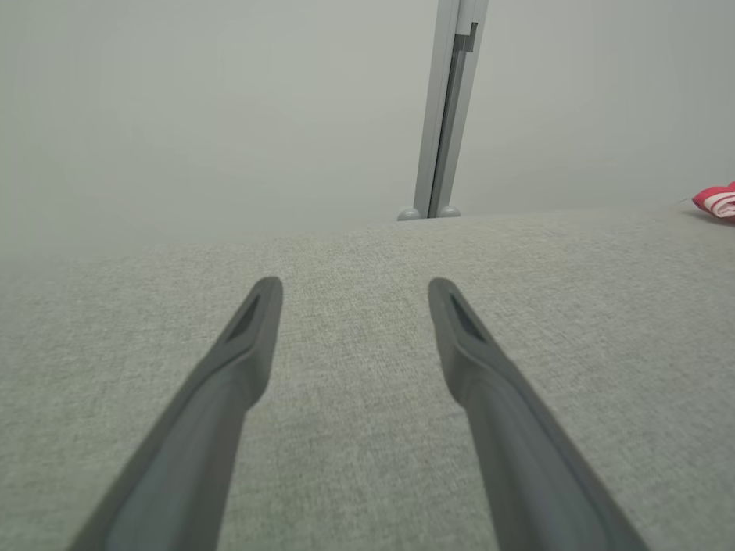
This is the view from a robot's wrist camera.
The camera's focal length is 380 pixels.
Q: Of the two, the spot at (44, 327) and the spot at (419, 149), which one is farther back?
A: The spot at (419, 149)
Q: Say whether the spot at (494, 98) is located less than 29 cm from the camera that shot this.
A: No
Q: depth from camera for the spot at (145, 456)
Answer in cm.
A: 6.0 cm
